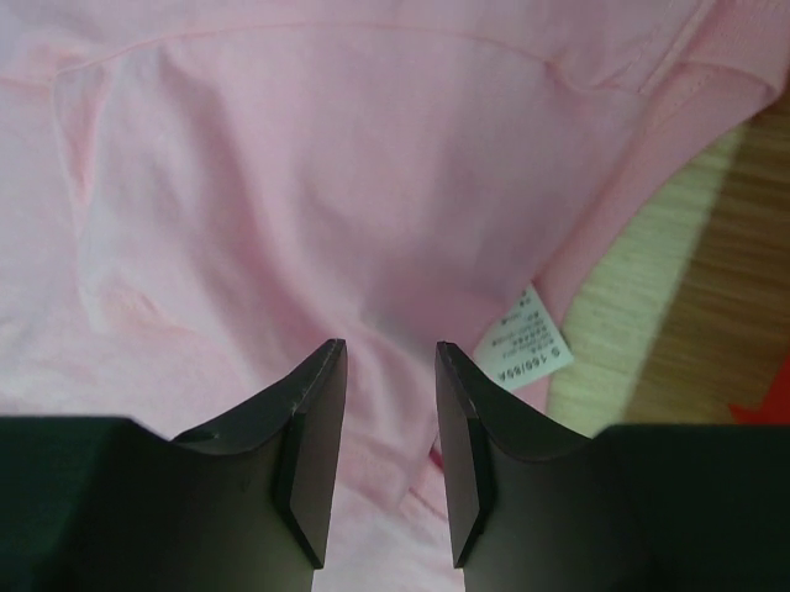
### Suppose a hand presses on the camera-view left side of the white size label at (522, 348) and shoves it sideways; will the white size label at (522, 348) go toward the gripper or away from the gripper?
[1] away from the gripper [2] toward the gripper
1

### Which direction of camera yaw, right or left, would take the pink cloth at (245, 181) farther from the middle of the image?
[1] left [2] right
2

